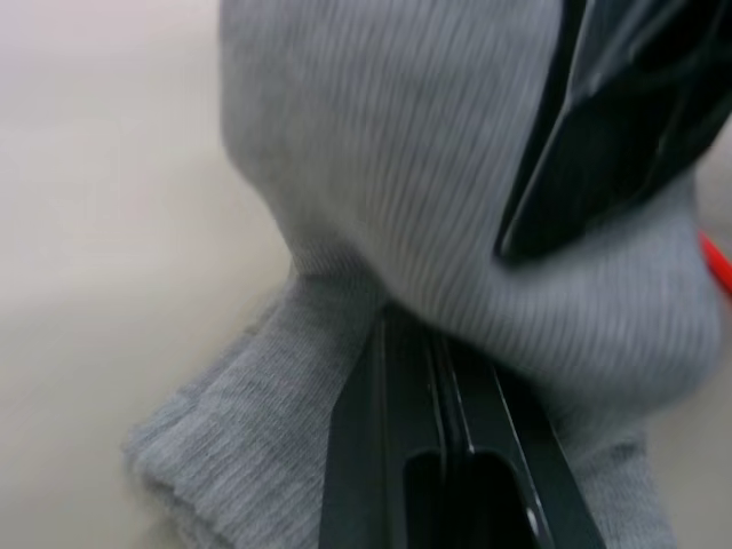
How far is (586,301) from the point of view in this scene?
62 mm

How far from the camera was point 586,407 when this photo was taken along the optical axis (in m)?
0.063

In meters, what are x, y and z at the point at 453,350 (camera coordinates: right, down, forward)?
(0.013, 0.011, 0.064)

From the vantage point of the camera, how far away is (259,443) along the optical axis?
71 millimetres

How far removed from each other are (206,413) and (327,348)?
2.4 cm

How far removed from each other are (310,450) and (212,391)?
0.066ft

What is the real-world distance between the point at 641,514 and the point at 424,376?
5.2cm

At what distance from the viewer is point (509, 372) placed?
6.2 cm

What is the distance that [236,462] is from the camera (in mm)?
69

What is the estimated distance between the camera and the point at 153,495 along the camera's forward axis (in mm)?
70

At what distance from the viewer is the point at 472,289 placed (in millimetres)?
62

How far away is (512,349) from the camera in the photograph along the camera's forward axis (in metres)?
0.061

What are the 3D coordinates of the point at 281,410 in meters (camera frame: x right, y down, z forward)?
(-0.014, 0.023, 0.076)

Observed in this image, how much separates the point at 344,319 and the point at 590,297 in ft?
0.147

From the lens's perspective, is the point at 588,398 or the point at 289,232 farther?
the point at 289,232
